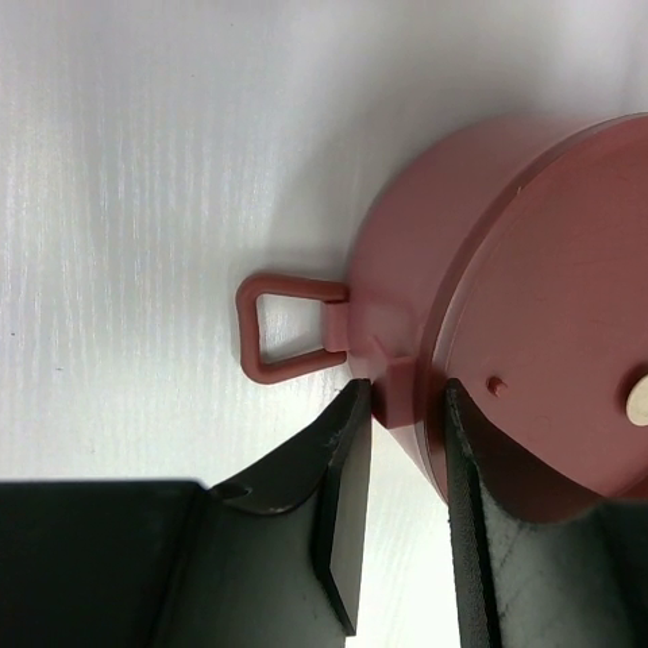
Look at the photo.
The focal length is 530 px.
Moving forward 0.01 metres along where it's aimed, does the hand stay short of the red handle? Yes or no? Yes.
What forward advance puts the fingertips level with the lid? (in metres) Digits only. 0.025
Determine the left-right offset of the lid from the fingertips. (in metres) right by 0.064
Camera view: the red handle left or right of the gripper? left
